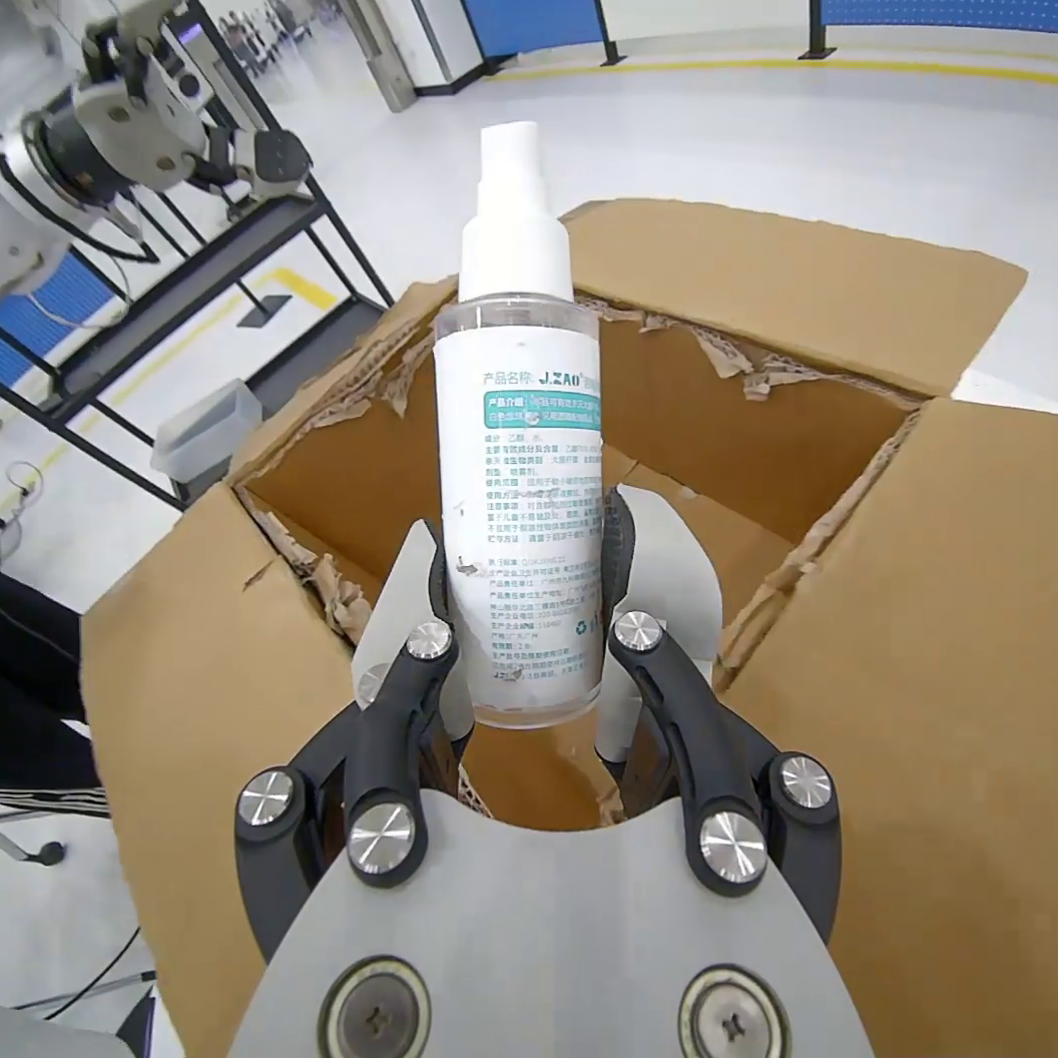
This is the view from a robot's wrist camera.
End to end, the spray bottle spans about 140 mm.
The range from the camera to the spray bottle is 97 mm.
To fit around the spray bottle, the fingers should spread 35 mm.
